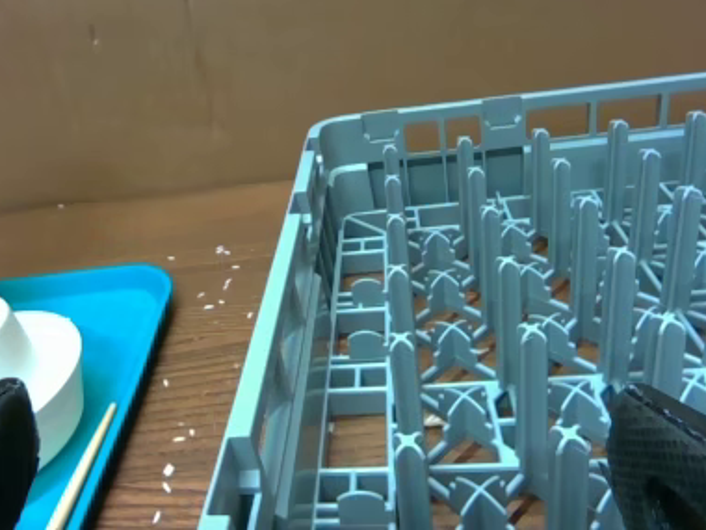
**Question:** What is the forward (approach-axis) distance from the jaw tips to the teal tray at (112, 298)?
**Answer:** Something like 32.5 centimeters.

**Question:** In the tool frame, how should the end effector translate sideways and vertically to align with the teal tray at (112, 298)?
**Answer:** Go 16.6 centimeters left and 20.3 centimeters down.

